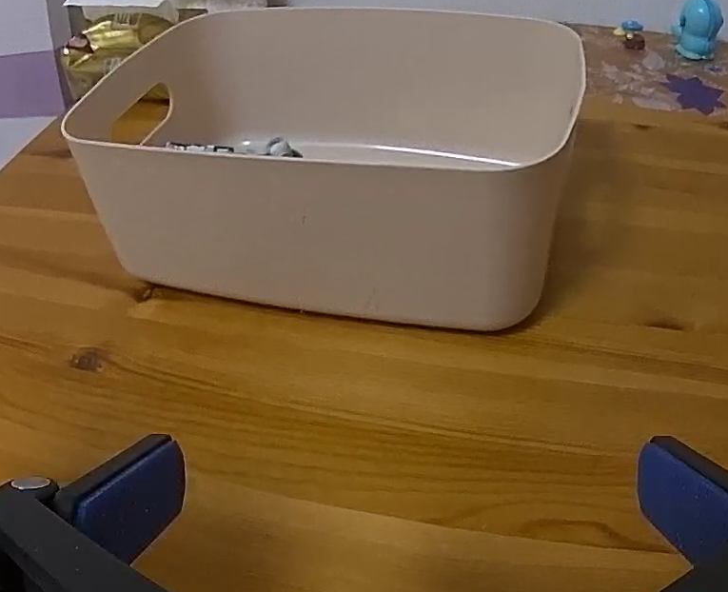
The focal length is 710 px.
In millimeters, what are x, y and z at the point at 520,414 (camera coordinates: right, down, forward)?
(80, 62, 360)

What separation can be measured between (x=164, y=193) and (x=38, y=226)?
0.738 feet

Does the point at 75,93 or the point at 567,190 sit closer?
the point at 567,190

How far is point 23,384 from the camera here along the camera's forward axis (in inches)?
16.07

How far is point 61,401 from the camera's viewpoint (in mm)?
395

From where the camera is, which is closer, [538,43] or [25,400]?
[25,400]

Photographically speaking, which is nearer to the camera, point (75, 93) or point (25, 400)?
point (25, 400)

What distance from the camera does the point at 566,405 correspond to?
0.361m

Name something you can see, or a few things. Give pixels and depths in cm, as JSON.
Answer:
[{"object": "blue figurine", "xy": [698, 28], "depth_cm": 63.0}, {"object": "beige bin", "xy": [330, 218], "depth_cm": 35.2}]

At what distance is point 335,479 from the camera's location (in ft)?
1.122

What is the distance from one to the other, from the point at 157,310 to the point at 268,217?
12.7cm

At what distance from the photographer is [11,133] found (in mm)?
911

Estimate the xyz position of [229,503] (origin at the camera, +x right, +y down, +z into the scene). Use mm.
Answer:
(-67, 102, 336)

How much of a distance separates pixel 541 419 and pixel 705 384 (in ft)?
0.318

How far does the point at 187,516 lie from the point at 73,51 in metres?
0.539

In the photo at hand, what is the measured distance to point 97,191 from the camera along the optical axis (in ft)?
1.302

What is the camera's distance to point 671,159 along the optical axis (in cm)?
52.2

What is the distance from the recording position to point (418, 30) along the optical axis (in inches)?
18.84
